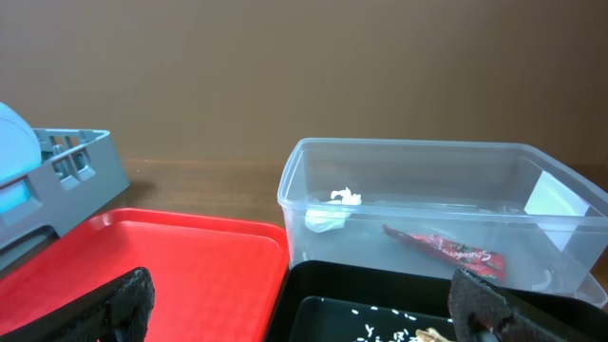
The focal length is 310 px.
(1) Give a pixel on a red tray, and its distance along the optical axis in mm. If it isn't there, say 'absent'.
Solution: column 162, row 261, 370 millimeters
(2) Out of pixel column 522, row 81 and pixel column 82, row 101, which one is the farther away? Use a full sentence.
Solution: Of pixel column 522, row 81 and pixel column 82, row 101, the one sitting further away is pixel column 82, row 101.
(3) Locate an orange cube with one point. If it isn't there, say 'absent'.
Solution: absent
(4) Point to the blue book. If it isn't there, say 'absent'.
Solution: absent
